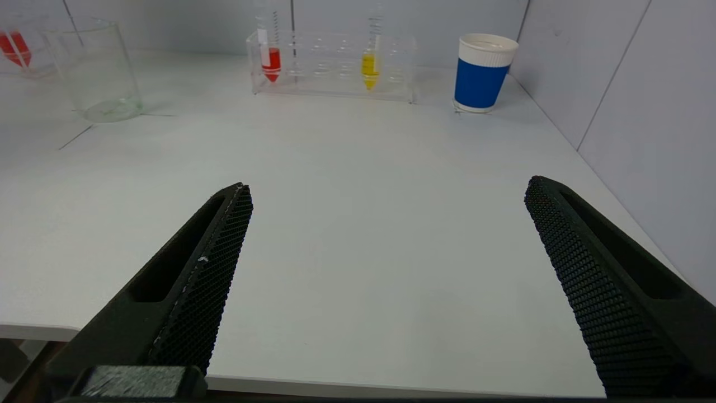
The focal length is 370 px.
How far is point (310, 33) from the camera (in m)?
0.642
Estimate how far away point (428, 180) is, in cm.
37.3
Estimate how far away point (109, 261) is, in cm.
27.0
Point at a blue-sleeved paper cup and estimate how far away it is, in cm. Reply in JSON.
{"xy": [485, 54], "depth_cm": 45.9}
